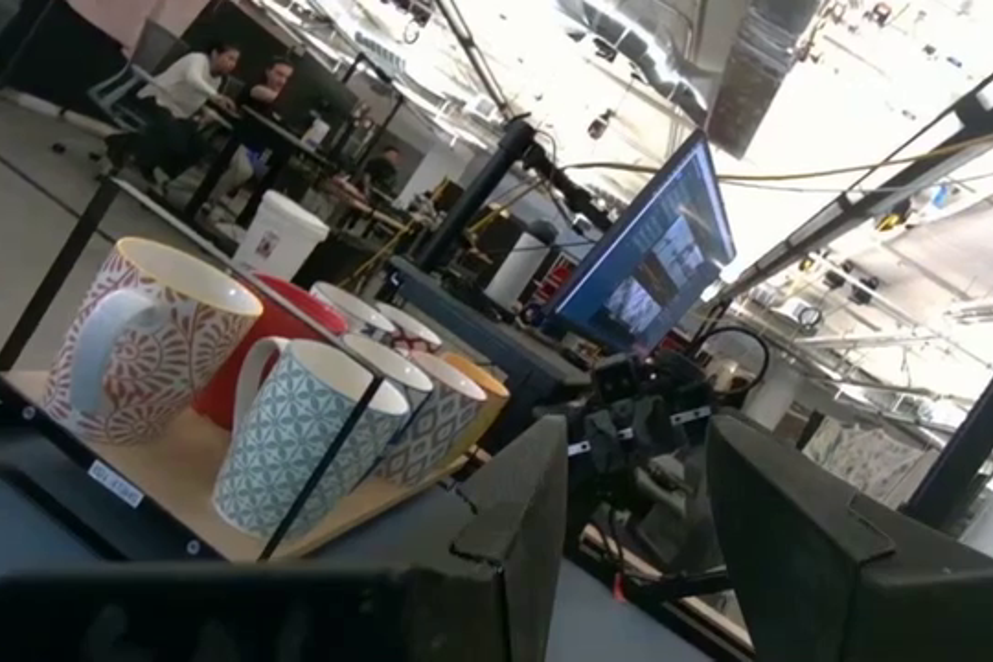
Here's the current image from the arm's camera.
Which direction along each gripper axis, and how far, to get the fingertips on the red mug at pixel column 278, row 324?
left by 0.227 metres / down by 0.080 metres / forward by 0.300 metres
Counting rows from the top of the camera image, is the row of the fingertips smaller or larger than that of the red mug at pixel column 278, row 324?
larger
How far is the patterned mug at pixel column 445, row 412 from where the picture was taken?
about 0.525 metres
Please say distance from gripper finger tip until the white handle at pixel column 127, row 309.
about 0.337 metres
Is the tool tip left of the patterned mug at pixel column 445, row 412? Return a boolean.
false
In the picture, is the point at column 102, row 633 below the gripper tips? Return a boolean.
true
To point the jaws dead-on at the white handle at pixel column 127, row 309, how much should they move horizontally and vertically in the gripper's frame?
left by 0.260 metres / down by 0.041 metres
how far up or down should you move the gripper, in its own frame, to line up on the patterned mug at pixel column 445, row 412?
down by 0.187 metres
